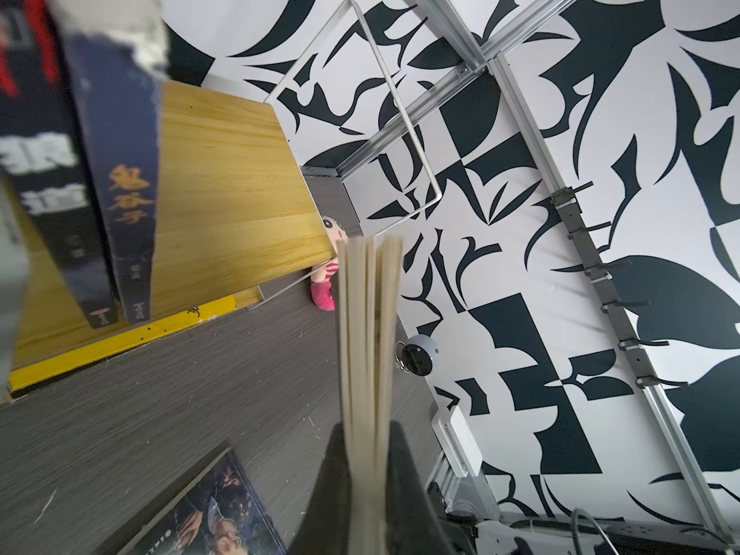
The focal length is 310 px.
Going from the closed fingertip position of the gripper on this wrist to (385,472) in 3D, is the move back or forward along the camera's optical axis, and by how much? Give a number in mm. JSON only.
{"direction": "back", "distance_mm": 20}

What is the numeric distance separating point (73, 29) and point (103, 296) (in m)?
0.136

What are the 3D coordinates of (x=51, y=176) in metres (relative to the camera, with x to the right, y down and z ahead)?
(-0.067, -0.020, 0.064)

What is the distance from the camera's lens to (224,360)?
44.7cm

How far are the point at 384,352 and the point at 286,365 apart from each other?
0.484 metres

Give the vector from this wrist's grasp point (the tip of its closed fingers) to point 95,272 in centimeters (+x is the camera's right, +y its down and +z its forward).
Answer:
(-10.0, -4.9, 1.8)

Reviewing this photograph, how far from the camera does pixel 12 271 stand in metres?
0.063

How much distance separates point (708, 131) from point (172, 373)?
905mm

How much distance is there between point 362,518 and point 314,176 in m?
0.777

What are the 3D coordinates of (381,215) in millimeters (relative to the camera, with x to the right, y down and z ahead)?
(33, -167, 877)

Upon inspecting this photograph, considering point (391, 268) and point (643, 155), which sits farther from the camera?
point (643, 155)

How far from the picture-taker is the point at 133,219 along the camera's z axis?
87 mm

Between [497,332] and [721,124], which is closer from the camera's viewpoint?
[721,124]

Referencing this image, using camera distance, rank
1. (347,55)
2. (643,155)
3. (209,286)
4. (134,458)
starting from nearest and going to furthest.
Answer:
1. (209,286)
2. (134,458)
3. (347,55)
4. (643,155)

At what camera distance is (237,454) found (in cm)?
40.9

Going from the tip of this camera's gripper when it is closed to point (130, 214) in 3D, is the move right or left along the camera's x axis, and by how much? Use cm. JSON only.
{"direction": "left", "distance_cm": 6.4}

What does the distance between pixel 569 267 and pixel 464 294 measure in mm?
235

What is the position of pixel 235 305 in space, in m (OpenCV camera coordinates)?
(-0.182, 0.034, 0.418)

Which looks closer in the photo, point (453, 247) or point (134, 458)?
point (134, 458)

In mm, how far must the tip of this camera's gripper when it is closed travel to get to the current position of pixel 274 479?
435

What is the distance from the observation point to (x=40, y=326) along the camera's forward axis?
0.168m

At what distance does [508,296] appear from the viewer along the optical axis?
75.1cm

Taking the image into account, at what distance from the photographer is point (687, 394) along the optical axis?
622 millimetres

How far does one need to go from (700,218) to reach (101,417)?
0.931 m

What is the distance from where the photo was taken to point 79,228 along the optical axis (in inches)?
3.31

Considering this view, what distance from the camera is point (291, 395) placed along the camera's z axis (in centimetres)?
51.2

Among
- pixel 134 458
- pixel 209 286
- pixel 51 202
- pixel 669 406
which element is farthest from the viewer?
pixel 669 406
